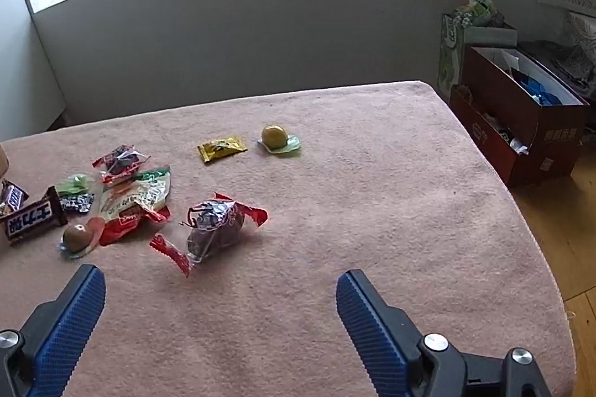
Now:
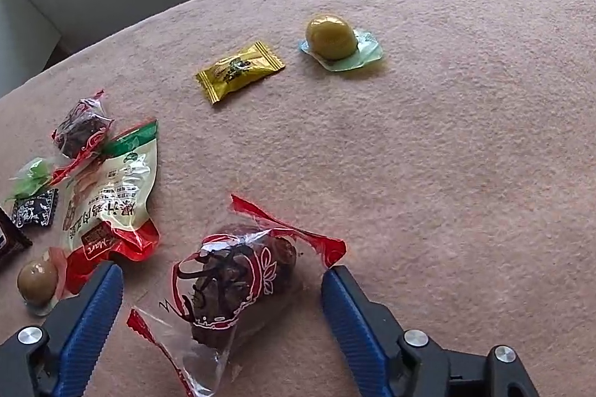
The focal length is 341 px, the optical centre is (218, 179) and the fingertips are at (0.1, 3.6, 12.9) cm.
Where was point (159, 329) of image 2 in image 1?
[169, 243]
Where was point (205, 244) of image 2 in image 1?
[204, 203]
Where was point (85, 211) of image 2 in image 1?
[123, 200]
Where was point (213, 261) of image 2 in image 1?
[208, 206]
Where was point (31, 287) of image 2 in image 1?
[77, 236]
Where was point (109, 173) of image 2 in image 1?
[140, 186]
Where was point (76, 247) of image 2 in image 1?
[114, 217]
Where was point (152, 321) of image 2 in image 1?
[166, 240]
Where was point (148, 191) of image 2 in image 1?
[164, 196]
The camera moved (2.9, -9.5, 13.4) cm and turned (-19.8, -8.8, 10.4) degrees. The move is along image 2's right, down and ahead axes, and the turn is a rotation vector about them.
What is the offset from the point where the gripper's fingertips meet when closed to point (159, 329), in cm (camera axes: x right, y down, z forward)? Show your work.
In image 1: (169, 243)
Lens distortion: large, but it mostly cancels out here
Corrected for the turn = (169, 243) rotated by (19.8, 8.8, -10.4) degrees = (224, 127)
Parallax in y = 127 - 329 = -202 px
Pixels from centre = 127 - 179 = -52 px
Depth = (focal length × move down - pixels from centre × move ahead) / parallax = (341 × (-9.5) - (-52) × 13.4) / (-202) = (-3239.5 - (-696.8)) / (-202) = -2542.7 / (-202) = 12.6 cm
Right of the camera ≈ -2.4 cm
Down from the camera ≈ 6.0 cm
From the fingertips = (right, down, depth) - fingertips = (-2.4, 6.0, 12.6) - (0.1, 3.6, 12.9) = (-2.5, 2.4, -0.3) cm
Between the fingers? no
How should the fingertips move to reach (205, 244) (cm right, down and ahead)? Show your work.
In image 1: (204, 203)
Lens distortion: small
Corrected for the turn = (204, 203) rotated by (19.8, 8.8, -10.4) degrees = (251, 80)
Parallax in y = 80 - 244 = -164 px
Pixels from centre = 80 - 179 = -99 px
Depth = (focal length × move down - pixels from centre × move ahead) / parallax = (341 × (-9.5) - (-99) × 13.4) / (-164) = (-3239.5 - (-1326.6)) / (-164) = -1912.9 / (-164) = 11.7 cm
Right of the camera = (x - centre x) × depth / focal length = (205 - 218) × 11.7 / 341 = -0.4 cm
Down from the camera = (y - centre y) × depth / focal length = (244 - 179) × 11.7 / 341 = 2.2 cm
From the fingertips = (right, down, depth) - fingertips = (-0.4, 2.2, 11.7) - (0.1, 3.6, 12.9) = (-0.5, -1.4, -1.2) cm
Between the fingers? maybe
